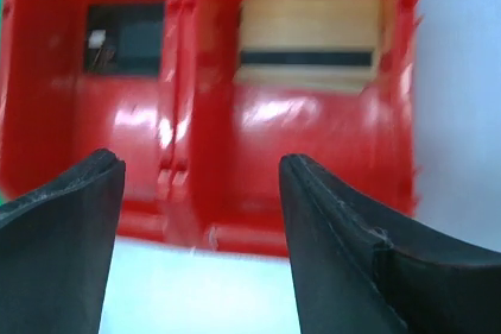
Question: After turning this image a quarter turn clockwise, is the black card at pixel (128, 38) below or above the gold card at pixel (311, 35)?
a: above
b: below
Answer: a

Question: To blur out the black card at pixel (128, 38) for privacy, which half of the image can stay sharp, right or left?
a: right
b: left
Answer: a

